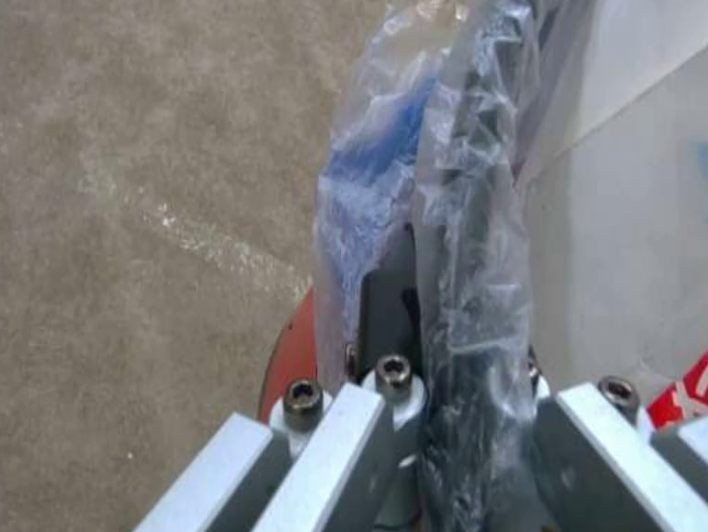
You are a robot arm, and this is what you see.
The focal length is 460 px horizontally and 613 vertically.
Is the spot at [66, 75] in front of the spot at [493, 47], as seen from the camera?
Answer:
Nope
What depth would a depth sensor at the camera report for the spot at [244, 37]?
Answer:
74.7 centimeters
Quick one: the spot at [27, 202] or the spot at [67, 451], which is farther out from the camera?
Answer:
The spot at [27, 202]
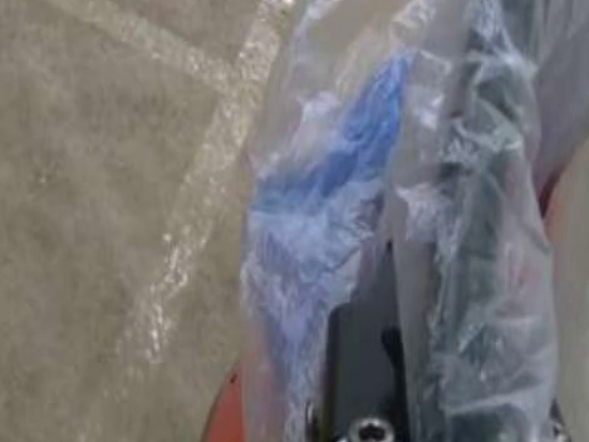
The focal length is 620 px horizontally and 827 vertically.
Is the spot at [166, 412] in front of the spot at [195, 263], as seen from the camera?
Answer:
Yep
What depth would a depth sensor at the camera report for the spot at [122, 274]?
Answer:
58.2 centimeters
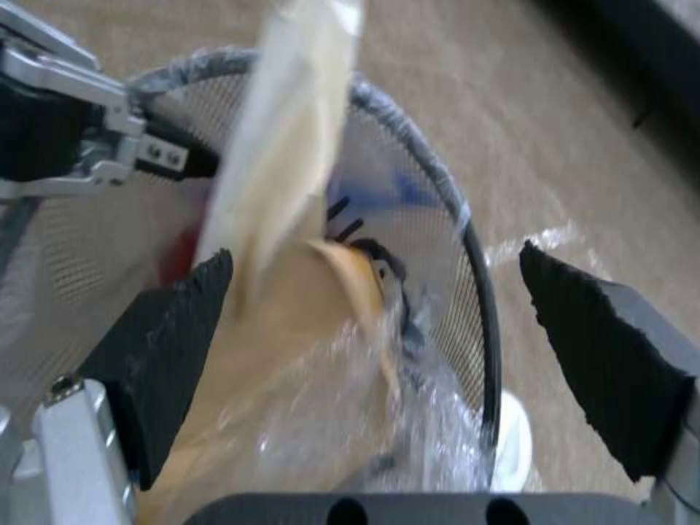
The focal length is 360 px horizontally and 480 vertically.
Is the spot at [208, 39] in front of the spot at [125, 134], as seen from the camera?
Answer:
Nope
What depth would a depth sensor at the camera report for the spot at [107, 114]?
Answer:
16.7 centimeters
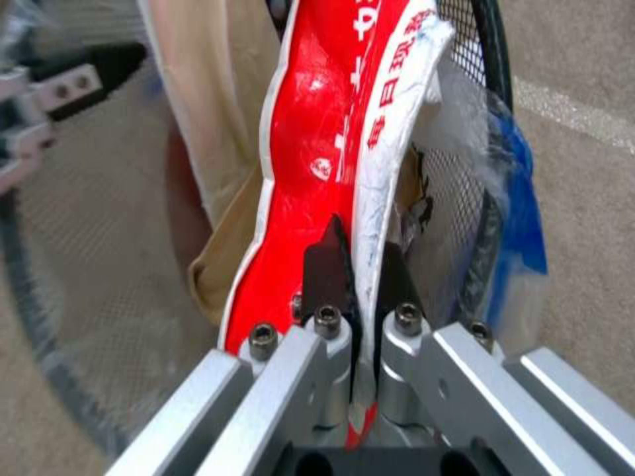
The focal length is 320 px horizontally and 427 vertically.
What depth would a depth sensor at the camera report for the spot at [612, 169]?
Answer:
48.0 centimeters
